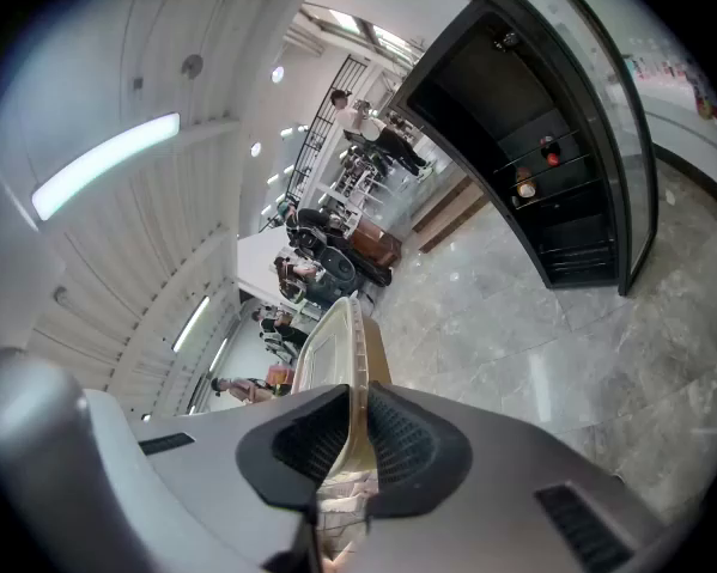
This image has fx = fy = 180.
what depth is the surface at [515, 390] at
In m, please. 0.671 metres.
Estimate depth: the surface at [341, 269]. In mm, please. 2173 millimetres.
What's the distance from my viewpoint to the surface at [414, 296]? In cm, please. 190.2 centimetres.
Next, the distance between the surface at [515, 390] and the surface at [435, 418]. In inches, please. 43.0 inches.
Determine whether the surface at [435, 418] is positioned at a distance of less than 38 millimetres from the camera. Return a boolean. False
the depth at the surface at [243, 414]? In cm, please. 5.8 centimetres.
